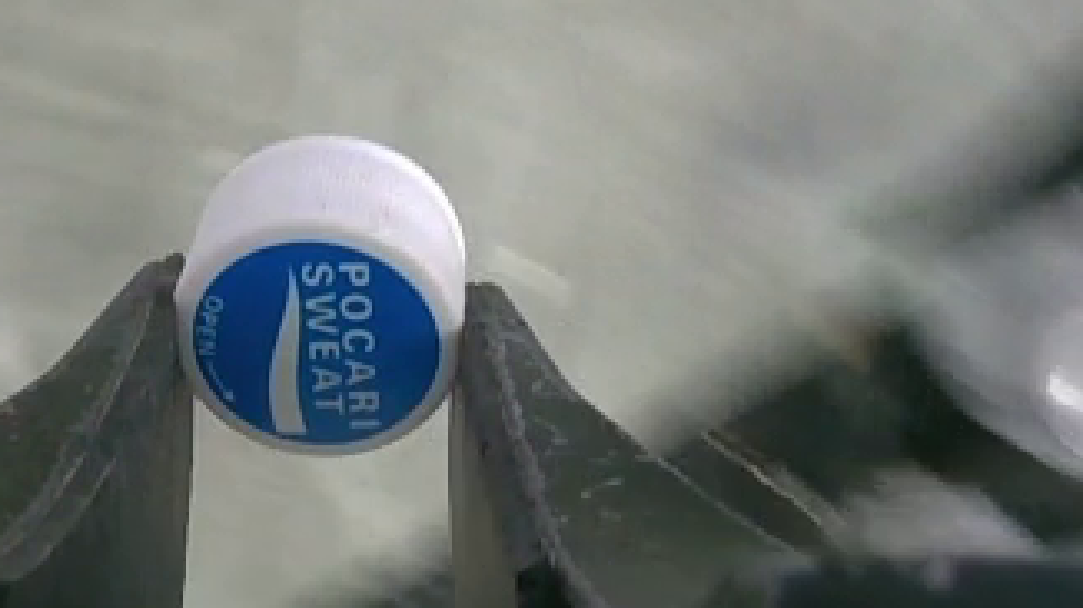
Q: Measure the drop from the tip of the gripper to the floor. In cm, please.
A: 19.2
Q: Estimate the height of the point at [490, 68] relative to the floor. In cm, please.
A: 0.0
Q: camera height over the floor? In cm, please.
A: 31.8
